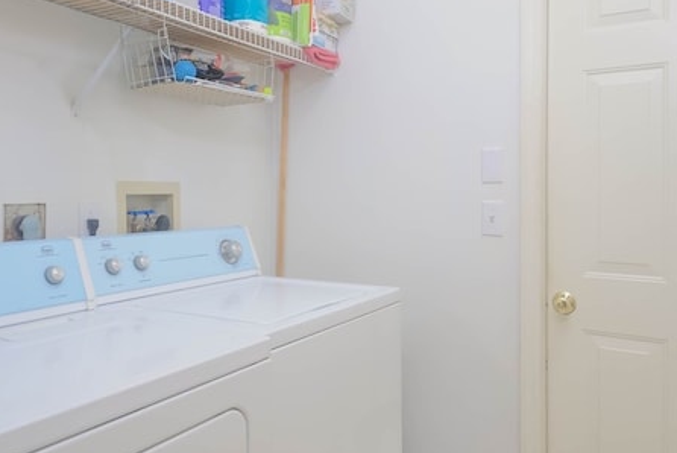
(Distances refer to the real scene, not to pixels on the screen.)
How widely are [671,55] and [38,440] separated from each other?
1.79 m

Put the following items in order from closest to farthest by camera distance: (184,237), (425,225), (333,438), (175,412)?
(175,412) < (333,438) < (184,237) < (425,225)

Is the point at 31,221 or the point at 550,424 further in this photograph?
the point at 550,424

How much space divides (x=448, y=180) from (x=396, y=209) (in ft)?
0.74

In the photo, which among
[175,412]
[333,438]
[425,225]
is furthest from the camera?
[425,225]

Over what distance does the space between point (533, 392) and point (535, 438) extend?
145mm

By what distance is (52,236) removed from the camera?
1.50 meters

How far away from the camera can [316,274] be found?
222 cm

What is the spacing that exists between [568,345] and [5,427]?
160cm

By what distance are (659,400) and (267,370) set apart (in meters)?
1.27

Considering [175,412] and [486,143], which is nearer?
[175,412]

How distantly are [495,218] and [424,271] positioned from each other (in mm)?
327

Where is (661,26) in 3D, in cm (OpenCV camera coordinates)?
(97, -60, 160)

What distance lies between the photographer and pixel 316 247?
2214 millimetres

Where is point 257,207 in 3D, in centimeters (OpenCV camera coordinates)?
(-33, -8, 224)

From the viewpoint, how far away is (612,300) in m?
1.71

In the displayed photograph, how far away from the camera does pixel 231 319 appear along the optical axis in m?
1.20

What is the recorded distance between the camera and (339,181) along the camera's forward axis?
2150 millimetres

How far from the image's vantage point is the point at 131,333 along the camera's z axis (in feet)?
3.56

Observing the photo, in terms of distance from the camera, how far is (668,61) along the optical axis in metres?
1.59

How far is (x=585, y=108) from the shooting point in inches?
67.8

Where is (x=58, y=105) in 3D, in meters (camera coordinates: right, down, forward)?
(-0.75, -0.33, 1.51)

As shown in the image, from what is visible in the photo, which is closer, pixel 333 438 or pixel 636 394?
pixel 333 438
